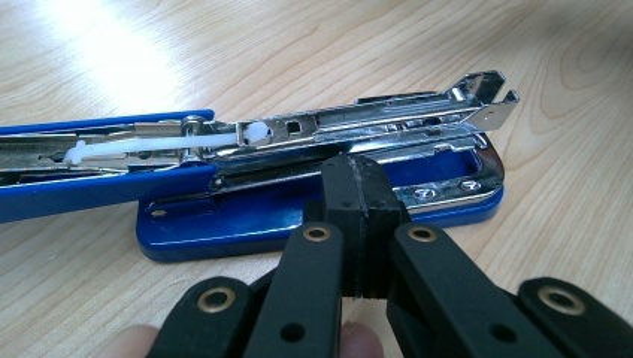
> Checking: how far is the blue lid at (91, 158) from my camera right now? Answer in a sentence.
The blue lid at (91, 158) sits 9.4 cm from the camera.
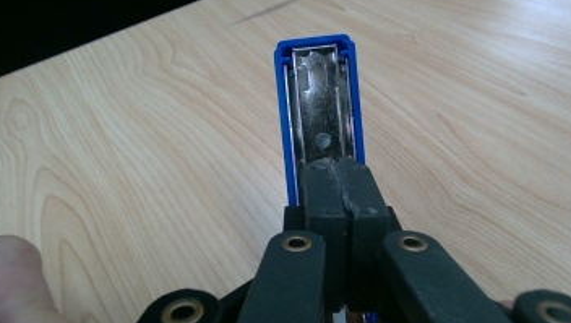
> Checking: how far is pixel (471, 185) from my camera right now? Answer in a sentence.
Pixel (471, 185) sits 18.6 cm from the camera.
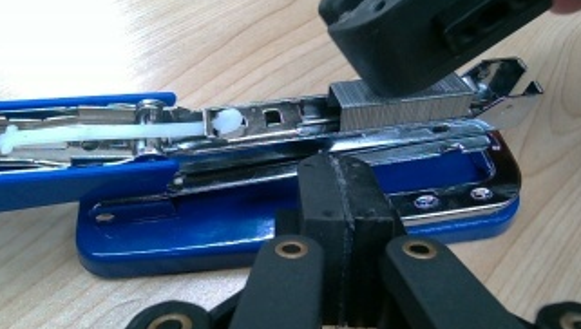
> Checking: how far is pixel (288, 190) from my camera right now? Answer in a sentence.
Pixel (288, 190) sits 10.7 cm from the camera.
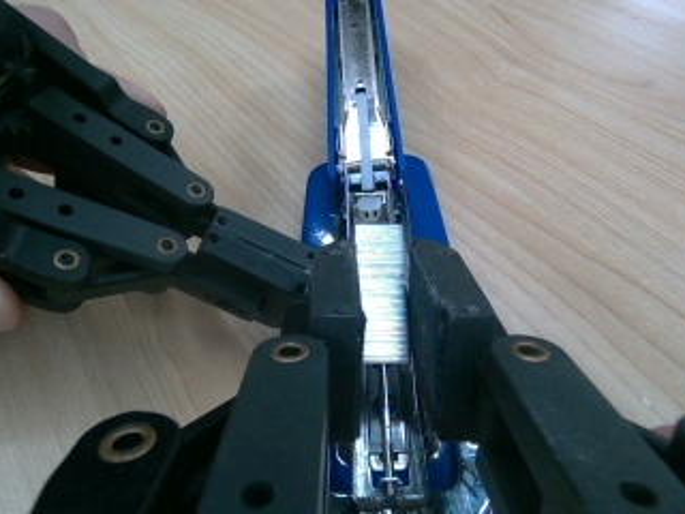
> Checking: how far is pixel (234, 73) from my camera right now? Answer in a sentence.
Pixel (234, 73) sits 24.5 cm from the camera.
